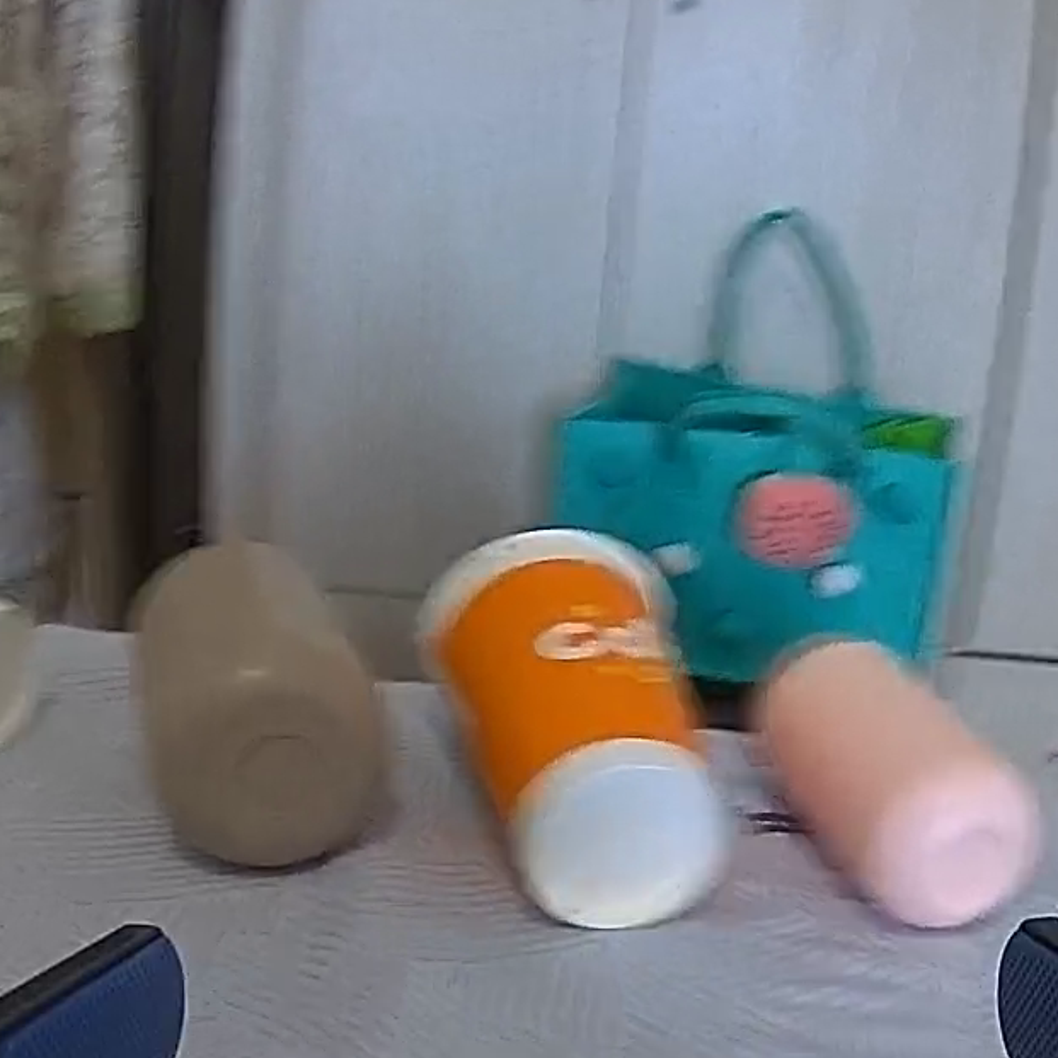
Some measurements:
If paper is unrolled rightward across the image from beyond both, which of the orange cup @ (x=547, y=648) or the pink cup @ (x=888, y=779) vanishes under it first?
The orange cup
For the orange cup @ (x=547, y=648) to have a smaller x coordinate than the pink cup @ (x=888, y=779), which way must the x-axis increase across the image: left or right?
Right
